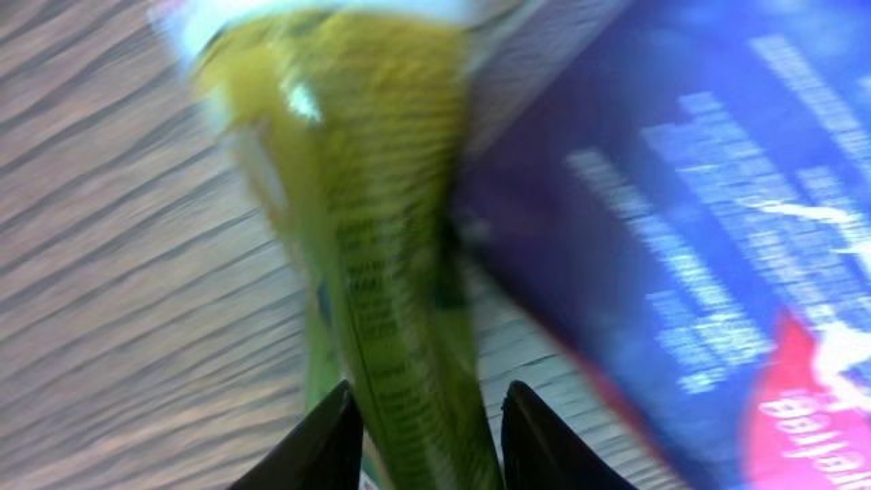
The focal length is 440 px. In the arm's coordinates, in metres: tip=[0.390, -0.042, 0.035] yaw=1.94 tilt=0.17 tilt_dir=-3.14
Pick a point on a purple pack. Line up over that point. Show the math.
Purple pack: pixel (663, 203)
Going straight down, the gripper lands at: (424, 329)
Error right in the picture ≈ 0.064 m
Error up in the picture ≈ 0.037 m
Picture right, in the arm's axes = (cos(yaw), sin(yaw)) = (cos(1.94), sin(1.94)) = (-0.361, 0.933)
Picture up, in the arm's axes = (-sin(yaw), cos(yaw)) = (-0.933, -0.361)
Move = error right × picture right + error up × picture up = 0.064 × (-0.361, 0.933) + 0.037 × (-0.933, -0.361) = (-0.058, 0.046) m
New position = tip + move = (0.390, -0.042) + (-0.058, 0.046) = (0.332, 0.004) m
Length of the move = √((-0.058)² + 0.046²) = 0.074 m
Lined up before the move (within 0.02 m)? 0.074 ≥ 0.02, so no
